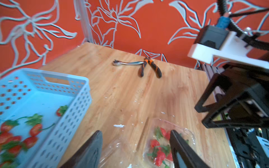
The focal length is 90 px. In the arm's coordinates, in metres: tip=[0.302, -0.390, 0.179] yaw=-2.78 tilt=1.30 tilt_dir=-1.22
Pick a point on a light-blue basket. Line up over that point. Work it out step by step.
Light-blue basket: at (75, 101)
Where the gripper would land: (131, 165)
Offset right in the image ~ -0.131 m
Offset up in the image ~ 0.091 m
Image right, in the arm's axes = (cos(yaw), sin(yaw)) = (cos(-2.78), sin(-2.78)) = (-0.935, -0.354)
Image up, in the arm's axes = (-sin(yaw), cos(yaw)) = (0.354, -0.935)
Move = offset right * image right + offset up * image up = -0.131 * (-0.935, -0.354) + 0.091 * (0.354, -0.935) = (0.155, -0.039) m
New position = tip + move = (0.302, -0.390) + (0.155, -0.039) = (0.457, -0.429) m
Length of the move = sqrt(0.155**2 + (-0.039)**2) = 0.160 m
Lined up before moving (within 0.02 m)? 0.160 >= 0.02, so no
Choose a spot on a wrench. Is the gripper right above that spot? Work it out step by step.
Wrench: at (126, 63)
Where the gripper would land: (131, 165)
Offset right in the image ~ -0.035 m
Offset up in the image ~ 0.360 m
Image right, in the arm's axes = (cos(yaw), sin(yaw)) = (cos(-2.78), sin(-2.78)) = (-0.935, -0.354)
Image up, in the arm's axes = (-sin(yaw), cos(yaw)) = (0.354, -0.935)
Move = offset right * image right + offset up * image up = -0.035 * (-0.935, -0.354) + 0.360 * (0.354, -0.935) = (0.160, -0.324) m
New position = tip + move = (0.302, -0.390) + (0.160, -0.324) = (0.462, -0.714) m
Length of the move = sqrt(0.160**2 + (-0.324)**2) = 0.361 m
Lined up (within 0.02 m)? 0.361 >= 0.02, so no
